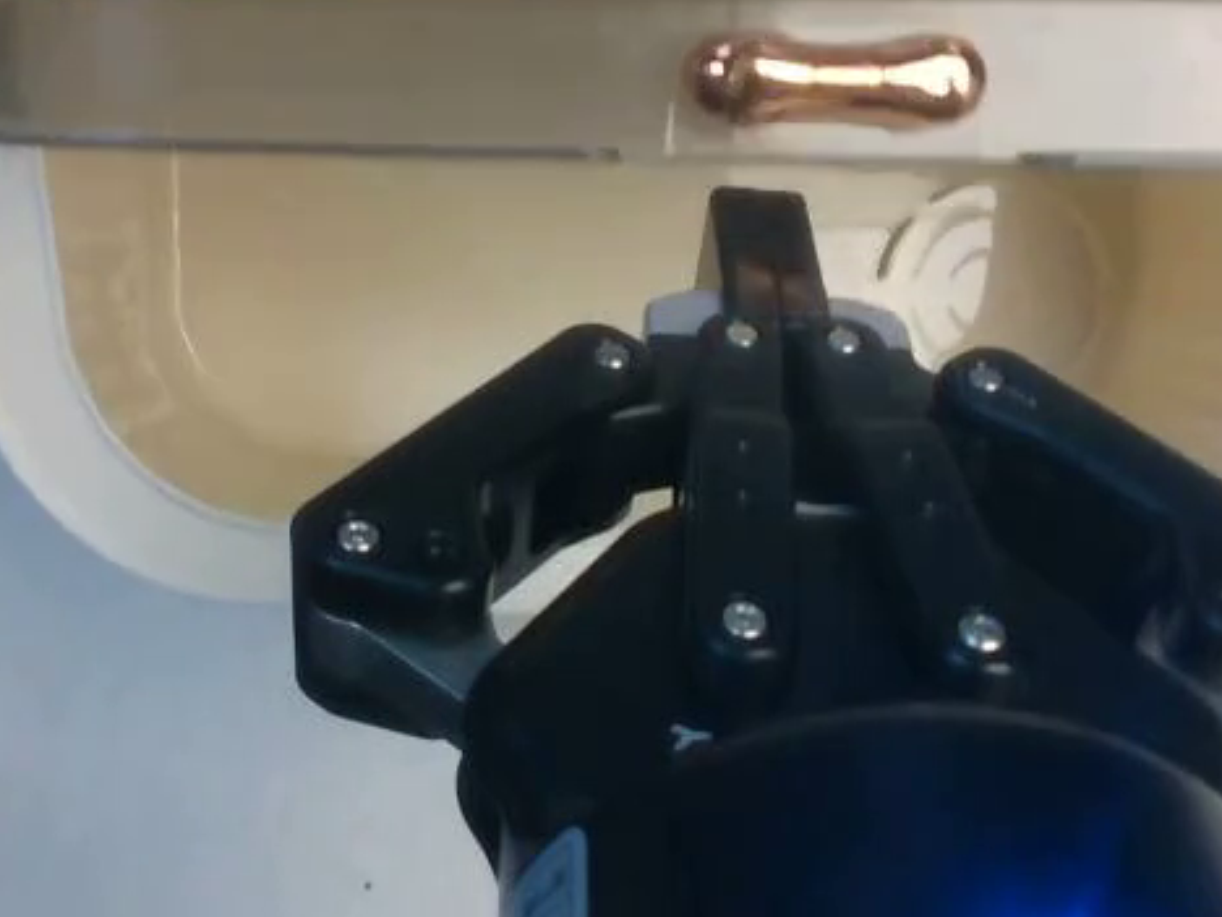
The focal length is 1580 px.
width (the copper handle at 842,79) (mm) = 11
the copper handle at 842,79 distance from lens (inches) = 9.6
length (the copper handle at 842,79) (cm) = 4.7
